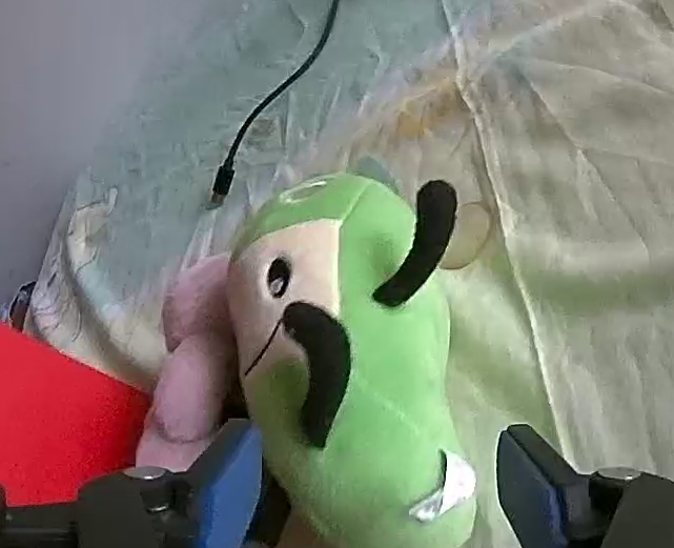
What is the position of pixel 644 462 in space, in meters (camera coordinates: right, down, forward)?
(0.081, 0.051, 0.194)

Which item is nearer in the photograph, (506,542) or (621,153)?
(506,542)

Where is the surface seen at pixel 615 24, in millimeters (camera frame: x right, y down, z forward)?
(105, -94, 275)

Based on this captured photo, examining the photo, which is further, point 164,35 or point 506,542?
point 164,35

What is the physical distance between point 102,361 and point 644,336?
0.403 m

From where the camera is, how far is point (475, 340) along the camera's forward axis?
0.867 ft

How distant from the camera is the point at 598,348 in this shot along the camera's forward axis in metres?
0.222

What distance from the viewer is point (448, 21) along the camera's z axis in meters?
0.375

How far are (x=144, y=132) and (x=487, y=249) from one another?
19.76 inches

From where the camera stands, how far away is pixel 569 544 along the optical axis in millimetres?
94

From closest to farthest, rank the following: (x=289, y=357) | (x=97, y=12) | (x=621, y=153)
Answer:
(x=289, y=357), (x=621, y=153), (x=97, y=12)

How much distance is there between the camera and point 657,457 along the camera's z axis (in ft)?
0.627

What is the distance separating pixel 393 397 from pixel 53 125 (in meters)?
0.685

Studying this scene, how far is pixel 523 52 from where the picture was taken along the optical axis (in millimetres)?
311

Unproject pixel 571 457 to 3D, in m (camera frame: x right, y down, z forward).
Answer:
(0.066, 0.052, 0.213)

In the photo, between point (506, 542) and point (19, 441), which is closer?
point (506, 542)

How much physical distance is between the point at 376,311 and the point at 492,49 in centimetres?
15.9

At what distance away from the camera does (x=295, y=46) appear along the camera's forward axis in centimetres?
51.0

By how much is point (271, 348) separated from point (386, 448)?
4.8 centimetres

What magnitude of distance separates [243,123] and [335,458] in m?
0.352

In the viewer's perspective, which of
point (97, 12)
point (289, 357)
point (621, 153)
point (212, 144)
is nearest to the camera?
point (289, 357)

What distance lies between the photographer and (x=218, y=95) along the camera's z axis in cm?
58.8

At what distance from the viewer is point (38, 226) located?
915mm
